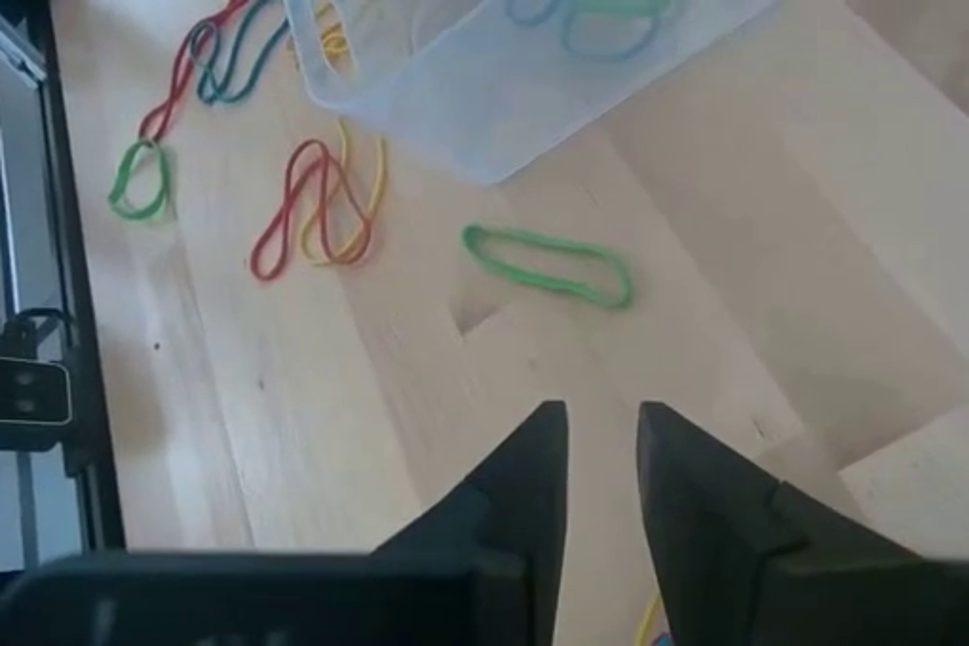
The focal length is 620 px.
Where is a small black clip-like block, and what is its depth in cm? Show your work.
Position in the image: (14, 417)
Edge pixels: (10, 448), (14, 357)
Size in the image = √((14 − 10)² + (448 − 357)²) = 91 px
Actual size ≈ 5.1 cm
Depth = focal length × actual size / size in the image = 620 × 5.1 / 91 = 34.7 cm
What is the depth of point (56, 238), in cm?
43.2
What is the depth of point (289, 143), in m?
0.340
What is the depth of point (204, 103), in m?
0.388
